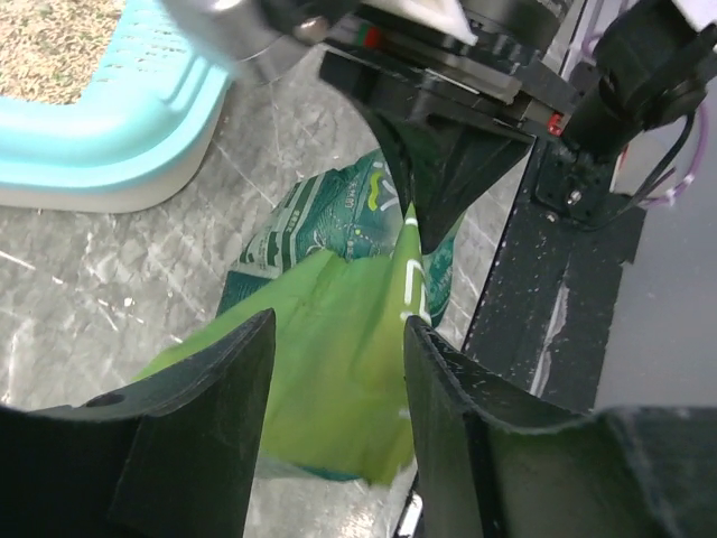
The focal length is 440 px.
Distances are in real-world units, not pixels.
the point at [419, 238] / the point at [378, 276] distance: 3.6 centimetres
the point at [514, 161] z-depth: 21.6 centimetres
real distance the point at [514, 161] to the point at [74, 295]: 32.6 centimetres
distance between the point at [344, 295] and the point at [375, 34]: 12.6 centimetres
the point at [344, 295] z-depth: 22.9 centimetres
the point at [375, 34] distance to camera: 14.1 centimetres
